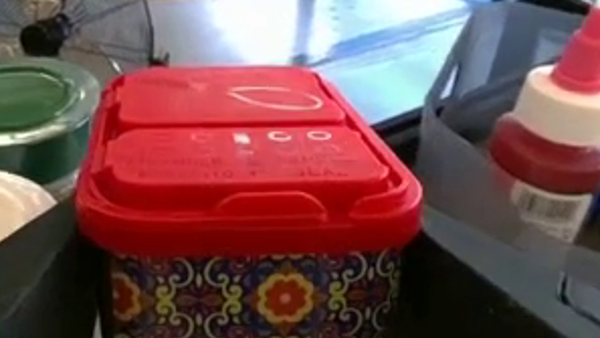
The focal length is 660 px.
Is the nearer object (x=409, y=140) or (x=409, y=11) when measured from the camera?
(x=409, y=140)

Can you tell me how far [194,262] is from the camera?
0.085m

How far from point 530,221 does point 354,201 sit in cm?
15.6

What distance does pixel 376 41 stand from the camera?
2.484 metres

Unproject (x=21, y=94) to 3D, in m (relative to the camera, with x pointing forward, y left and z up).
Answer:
(0.151, 0.068, 0.018)

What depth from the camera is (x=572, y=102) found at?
212 millimetres

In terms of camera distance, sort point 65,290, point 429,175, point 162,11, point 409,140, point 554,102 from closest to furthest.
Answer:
point 65,290, point 554,102, point 429,175, point 409,140, point 162,11

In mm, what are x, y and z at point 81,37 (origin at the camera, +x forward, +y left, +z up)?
(1495, 524, 314)

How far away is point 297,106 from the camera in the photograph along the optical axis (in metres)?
0.106

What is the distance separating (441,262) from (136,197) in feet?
0.129

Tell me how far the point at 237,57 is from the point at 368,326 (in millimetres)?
2197

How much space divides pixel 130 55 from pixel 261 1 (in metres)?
1.259

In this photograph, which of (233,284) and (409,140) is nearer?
(233,284)

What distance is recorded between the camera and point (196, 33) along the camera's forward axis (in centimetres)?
234.7

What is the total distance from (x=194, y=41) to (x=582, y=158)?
7.149ft

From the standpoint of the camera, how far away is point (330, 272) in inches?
3.52

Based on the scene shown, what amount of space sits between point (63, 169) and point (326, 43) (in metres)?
2.319

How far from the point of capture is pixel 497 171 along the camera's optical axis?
0.227 meters

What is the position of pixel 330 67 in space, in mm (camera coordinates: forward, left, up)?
(2272, -95, 347)

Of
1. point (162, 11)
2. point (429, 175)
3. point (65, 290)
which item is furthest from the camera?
point (162, 11)

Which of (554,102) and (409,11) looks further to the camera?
(409,11)

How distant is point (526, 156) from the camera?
222 mm

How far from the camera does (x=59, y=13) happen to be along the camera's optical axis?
145.6cm
